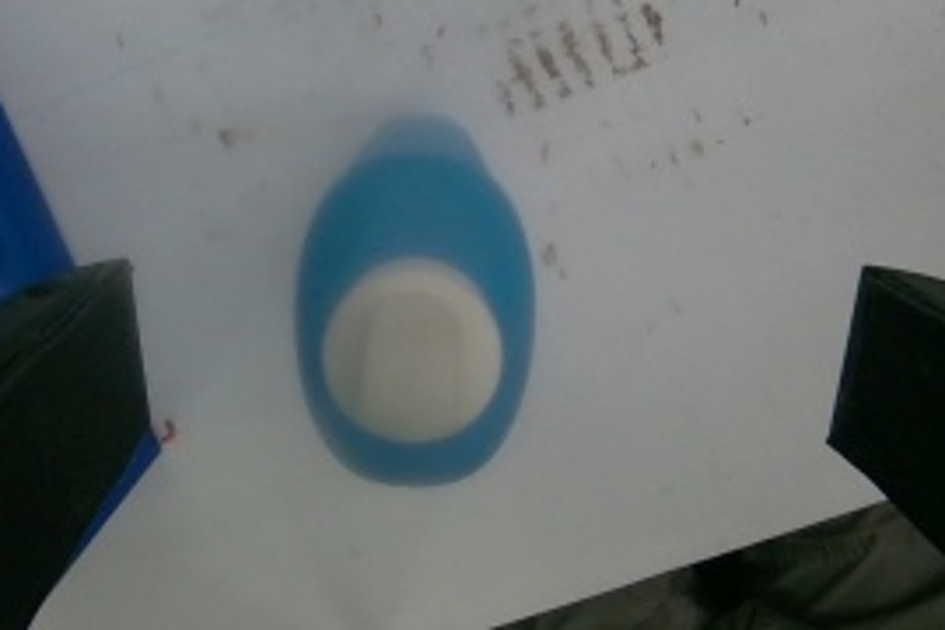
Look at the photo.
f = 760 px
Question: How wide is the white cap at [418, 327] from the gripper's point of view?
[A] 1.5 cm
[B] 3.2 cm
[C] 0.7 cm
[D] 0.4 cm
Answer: B

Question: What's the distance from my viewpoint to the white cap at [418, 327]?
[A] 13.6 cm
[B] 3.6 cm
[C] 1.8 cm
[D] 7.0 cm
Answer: A

